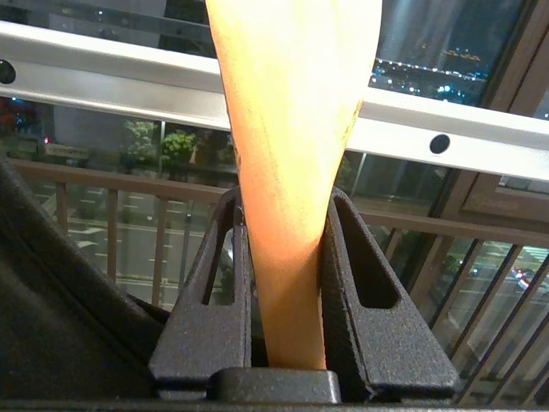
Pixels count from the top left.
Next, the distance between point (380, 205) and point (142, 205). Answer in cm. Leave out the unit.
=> 67.9
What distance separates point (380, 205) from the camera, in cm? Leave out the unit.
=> 110.9
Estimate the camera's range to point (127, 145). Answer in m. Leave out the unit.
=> 0.938
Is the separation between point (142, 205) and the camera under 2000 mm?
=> Yes
